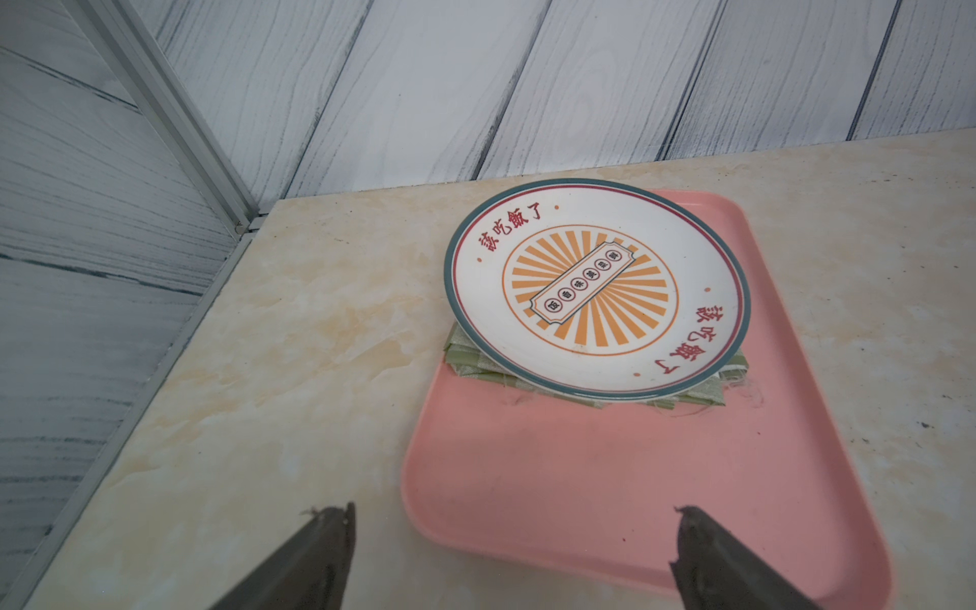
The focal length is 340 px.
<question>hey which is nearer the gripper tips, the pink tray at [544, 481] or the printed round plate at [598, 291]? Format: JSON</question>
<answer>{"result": "pink tray"}</answer>
